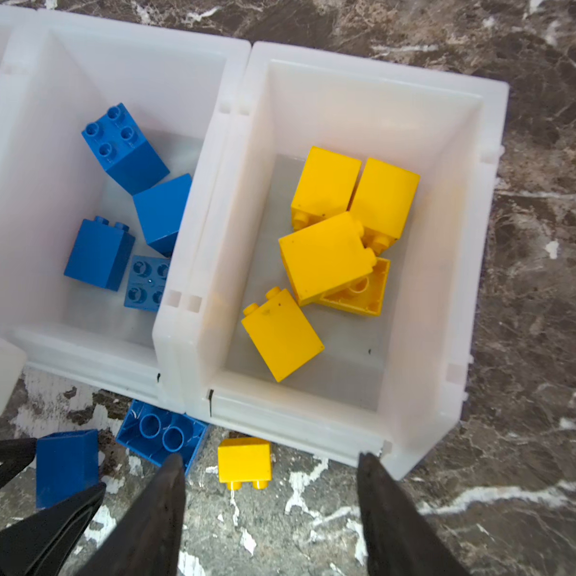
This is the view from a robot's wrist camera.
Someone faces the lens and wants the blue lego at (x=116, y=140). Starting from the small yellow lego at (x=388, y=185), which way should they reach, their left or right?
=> Right
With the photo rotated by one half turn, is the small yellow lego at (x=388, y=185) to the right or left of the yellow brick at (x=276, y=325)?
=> Left
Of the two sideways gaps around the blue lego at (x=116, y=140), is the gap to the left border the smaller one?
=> Yes
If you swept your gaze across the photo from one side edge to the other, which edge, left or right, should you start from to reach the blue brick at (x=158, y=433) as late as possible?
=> Right
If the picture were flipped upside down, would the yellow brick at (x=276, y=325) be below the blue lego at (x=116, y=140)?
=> No
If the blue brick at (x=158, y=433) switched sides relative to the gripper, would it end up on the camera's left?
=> No
